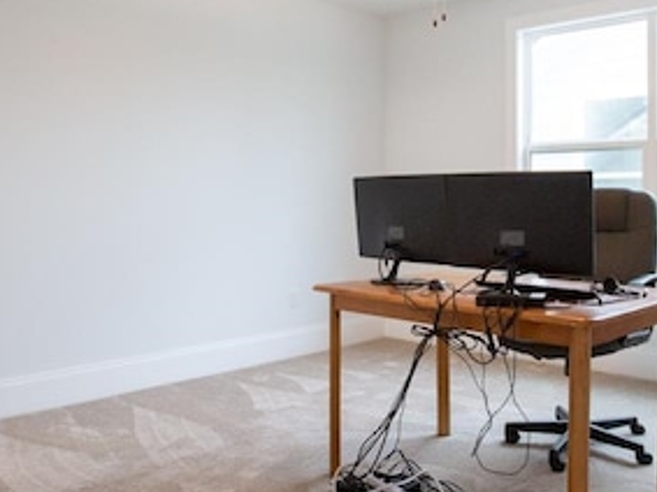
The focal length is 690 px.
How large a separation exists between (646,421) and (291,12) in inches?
132

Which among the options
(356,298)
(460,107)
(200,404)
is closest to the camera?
(356,298)

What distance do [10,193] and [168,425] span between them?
1373mm

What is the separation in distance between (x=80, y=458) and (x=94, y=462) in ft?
0.32

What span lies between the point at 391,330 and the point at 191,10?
263 centimetres

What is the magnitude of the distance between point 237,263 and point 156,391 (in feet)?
2.95

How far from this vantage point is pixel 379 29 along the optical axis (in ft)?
17.1

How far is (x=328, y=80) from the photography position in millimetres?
4942

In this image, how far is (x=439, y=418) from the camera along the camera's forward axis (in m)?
3.06

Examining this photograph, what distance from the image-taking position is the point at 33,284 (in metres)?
3.84

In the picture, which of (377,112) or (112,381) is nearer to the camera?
(112,381)

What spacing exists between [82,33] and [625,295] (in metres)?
3.09

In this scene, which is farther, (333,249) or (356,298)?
(333,249)

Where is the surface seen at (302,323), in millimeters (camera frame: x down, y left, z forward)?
(515, 135, 4865)

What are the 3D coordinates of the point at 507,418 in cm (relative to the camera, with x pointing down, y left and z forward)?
(82, -86, 324)

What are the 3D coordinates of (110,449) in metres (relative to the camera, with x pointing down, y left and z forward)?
(0.83, 0.86, 3.19)

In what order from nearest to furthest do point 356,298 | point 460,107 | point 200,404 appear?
point 356,298 → point 200,404 → point 460,107

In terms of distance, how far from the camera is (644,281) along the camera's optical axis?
2.64 metres

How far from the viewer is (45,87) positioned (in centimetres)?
381

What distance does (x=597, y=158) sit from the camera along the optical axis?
13.2 feet

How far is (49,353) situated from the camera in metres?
3.90

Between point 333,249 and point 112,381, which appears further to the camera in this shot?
point 333,249

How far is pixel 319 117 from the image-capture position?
492 centimetres
